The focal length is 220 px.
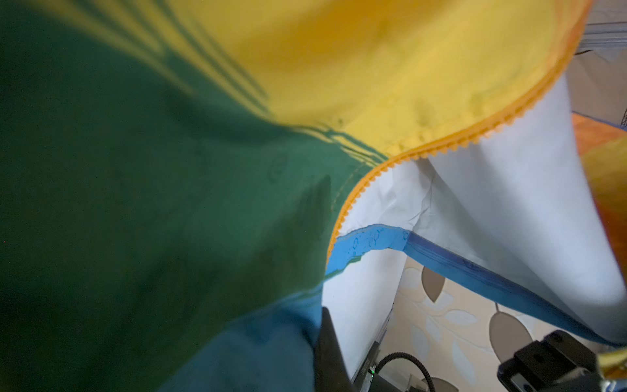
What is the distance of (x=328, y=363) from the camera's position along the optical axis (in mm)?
64

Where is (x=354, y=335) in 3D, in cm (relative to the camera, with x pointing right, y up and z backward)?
(4.6, -14.7, -24.7)

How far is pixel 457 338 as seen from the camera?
0.563 m

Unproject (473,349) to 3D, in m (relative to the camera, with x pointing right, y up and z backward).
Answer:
(0.398, -0.358, -0.545)

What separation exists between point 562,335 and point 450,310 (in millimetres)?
442

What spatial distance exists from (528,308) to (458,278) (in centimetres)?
5.1

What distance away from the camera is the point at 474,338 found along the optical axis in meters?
0.547

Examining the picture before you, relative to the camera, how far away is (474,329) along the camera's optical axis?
54.9 centimetres

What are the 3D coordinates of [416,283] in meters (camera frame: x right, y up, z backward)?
(0.293, -0.233, -0.624)

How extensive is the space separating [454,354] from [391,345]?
0.157m

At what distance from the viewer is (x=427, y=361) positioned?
0.588m

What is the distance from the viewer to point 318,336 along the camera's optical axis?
7.4 cm

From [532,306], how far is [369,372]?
32.0cm

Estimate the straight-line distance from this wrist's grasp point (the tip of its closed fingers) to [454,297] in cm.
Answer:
64.1

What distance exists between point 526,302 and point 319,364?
209 mm

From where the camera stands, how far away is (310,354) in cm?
6.7

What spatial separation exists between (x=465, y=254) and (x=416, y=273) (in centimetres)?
47.6

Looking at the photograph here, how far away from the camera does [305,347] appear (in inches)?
2.74

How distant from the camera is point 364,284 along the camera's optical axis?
0.228 metres
